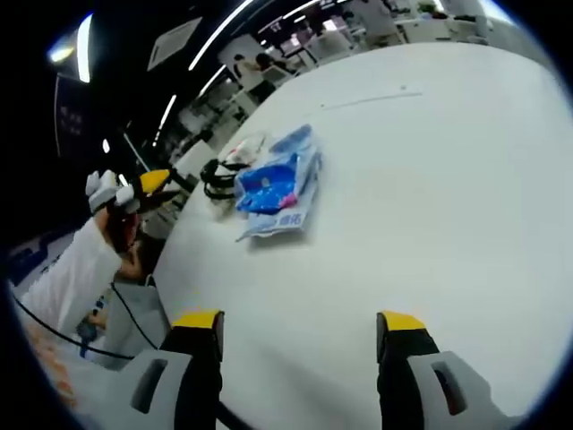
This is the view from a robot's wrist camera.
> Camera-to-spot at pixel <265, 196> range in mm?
around 282 mm
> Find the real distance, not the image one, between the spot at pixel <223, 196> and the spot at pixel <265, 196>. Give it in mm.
around 100 mm
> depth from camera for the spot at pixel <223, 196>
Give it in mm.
around 329 mm
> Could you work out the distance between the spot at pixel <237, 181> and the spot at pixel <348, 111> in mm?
around 252 mm
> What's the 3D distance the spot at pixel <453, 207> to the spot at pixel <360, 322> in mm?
around 135 mm
